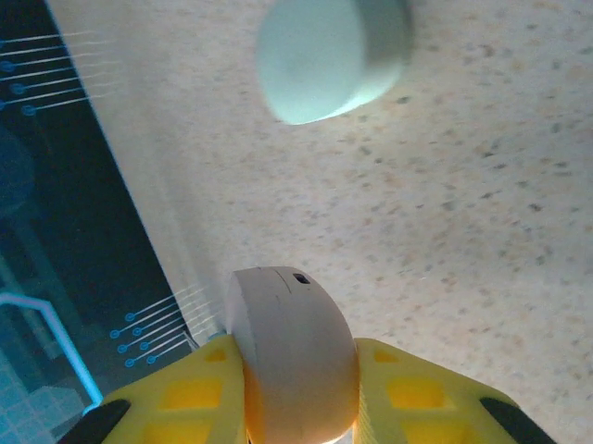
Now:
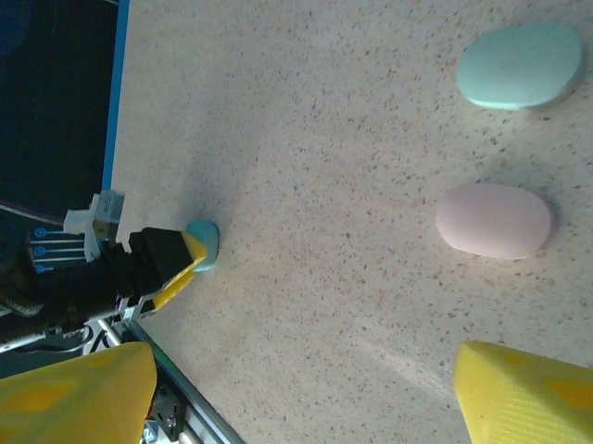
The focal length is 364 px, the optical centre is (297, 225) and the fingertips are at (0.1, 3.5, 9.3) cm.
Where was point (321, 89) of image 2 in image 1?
[210, 135]
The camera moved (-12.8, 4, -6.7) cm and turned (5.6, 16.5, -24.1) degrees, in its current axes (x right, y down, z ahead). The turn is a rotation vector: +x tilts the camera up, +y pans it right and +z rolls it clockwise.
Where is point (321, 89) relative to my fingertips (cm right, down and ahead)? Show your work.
In image 1: (210, 135)
Lens distortion: small
With the camera's turn undone = (210, 135) rotated by (-5.6, -16.5, 24.1) degrees = (138, 112)
Shift in x = 138 − 321 = -183 px
Pixels from centre = 138 − 297 = -159 px
Depth = (focal length × move right − pixels from centre × move ahead) / shift = (364 × (-12.8) − (-159) × (-6.7)) / (-183) = (-4659.2 − 1065.3) / (-183) = -5724.5 / (-183) = 31.3 cm
Right of the camera = (x − centre x) × depth / focal length = (321 − 297) × 31.3 / 364 = 2.1 cm
Down from the camera = (y − centre y) × depth / focal length = (89 − 225) × 31.3 / 364 = -11.7 cm
Offset = (right, down, depth) − fingertips = (2.1, -11.7, 31.3) − (0.1, 3.5, 9.3) = (2.0, -15.2, 22.0) cm
Would closing now pinch that exact spot? no
